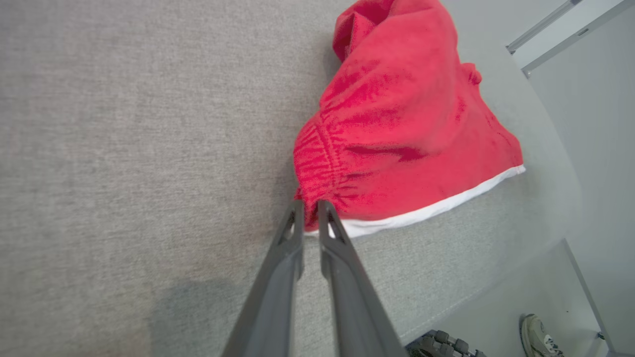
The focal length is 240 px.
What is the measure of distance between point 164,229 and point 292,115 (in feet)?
0.336

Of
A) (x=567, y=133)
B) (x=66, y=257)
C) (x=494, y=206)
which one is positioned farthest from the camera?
(x=567, y=133)

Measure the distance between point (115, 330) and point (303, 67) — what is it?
190 mm

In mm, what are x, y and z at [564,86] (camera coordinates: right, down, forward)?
(921, -322, 857)

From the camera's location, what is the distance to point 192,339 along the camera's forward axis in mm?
111

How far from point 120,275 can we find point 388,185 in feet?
0.513

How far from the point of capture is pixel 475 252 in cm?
22.4

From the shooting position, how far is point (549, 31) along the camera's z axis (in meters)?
0.905

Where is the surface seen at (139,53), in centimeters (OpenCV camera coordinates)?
(-10.1, -6.8, 13.6)

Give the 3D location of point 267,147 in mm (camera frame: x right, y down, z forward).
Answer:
(-31, -16, 153)

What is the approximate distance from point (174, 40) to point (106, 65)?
41 millimetres

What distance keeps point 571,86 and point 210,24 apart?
48.35 inches

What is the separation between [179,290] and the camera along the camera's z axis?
11.4 centimetres

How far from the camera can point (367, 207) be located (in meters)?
0.156

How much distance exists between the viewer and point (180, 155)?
0.129 meters

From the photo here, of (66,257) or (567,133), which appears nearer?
(66,257)

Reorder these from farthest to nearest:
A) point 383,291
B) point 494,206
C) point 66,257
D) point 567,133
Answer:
point 567,133 → point 494,206 → point 383,291 → point 66,257

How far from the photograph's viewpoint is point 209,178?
13.3 centimetres

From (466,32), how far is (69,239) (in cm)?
57.2

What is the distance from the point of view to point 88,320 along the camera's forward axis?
0.096m

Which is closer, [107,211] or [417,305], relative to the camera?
[107,211]

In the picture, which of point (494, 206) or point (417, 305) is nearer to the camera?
point (417, 305)

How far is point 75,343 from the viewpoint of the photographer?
9.2 centimetres
